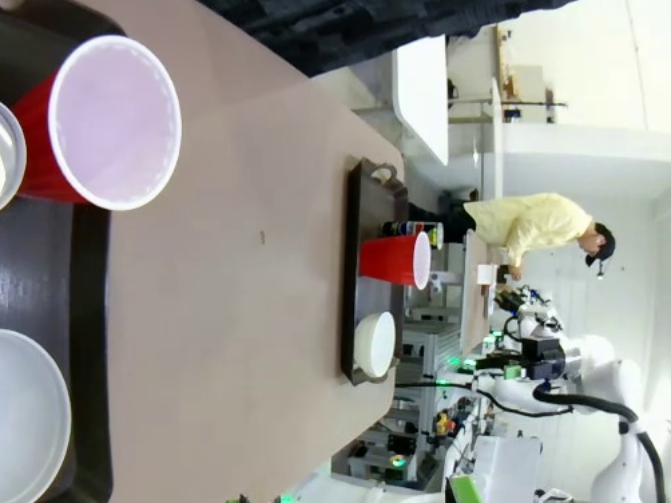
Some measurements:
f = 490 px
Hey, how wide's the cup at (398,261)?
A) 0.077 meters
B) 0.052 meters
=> A)
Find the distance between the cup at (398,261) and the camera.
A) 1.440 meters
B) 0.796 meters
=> B)
